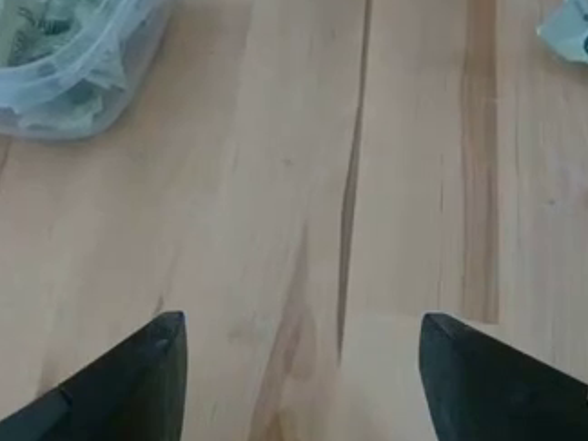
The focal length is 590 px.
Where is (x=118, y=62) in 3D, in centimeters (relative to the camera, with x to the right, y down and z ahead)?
(-5.7, -5.1, 18.7)

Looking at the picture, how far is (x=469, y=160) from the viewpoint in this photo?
19.2 centimetres

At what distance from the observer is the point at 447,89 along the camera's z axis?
20.3 cm

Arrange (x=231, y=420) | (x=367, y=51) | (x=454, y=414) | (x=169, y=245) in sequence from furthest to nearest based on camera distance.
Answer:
(x=367, y=51) → (x=169, y=245) → (x=231, y=420) → (x=454, y=414)

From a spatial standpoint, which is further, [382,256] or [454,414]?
[382,256]

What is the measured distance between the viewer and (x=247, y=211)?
187 mm

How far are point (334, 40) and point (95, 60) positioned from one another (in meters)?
0.088

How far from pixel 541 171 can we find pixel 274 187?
8.4 cm

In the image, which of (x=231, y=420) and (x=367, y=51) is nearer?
(x=231, y=420)

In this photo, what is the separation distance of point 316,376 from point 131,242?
7.1cm

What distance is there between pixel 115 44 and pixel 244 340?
98 millimetres

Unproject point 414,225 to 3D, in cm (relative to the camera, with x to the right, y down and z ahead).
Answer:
(3.7, 0.2, 18.4)

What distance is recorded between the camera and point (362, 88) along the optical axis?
0.671ft

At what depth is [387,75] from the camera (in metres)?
0.206

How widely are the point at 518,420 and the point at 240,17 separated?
181 millimetres

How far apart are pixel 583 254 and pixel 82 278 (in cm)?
15.1

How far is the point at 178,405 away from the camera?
3.76 inches

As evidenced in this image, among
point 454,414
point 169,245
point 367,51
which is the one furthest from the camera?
point 367,51

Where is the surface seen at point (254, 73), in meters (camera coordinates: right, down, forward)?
(-0.014, -0.052, 0.208)

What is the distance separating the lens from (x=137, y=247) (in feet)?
0.603

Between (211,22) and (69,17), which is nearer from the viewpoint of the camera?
(69,17)

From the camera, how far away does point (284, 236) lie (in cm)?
18.4

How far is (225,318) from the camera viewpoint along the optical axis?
17.4 cm
